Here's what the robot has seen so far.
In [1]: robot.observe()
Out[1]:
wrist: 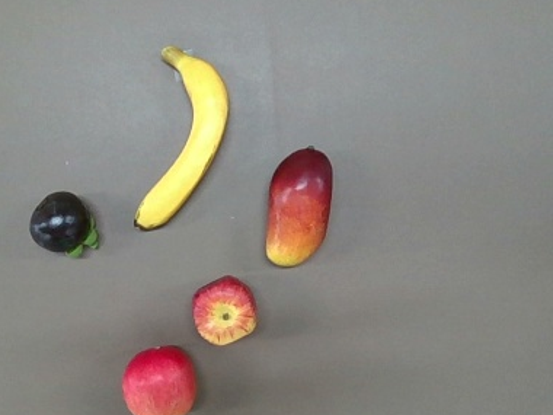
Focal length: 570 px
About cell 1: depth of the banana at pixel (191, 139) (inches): 22.4
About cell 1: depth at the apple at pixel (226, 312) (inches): 21.8
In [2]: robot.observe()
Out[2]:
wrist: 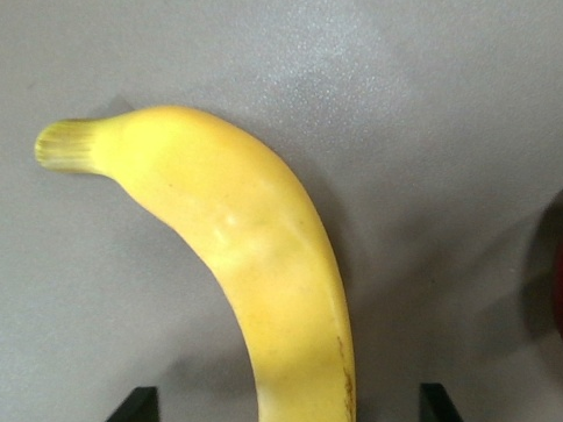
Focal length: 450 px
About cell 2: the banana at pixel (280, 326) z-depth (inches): 5.1
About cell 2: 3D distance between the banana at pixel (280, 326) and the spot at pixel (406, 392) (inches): 2.7
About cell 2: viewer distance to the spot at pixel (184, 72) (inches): 6.2
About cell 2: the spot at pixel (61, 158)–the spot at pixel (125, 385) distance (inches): 3.6
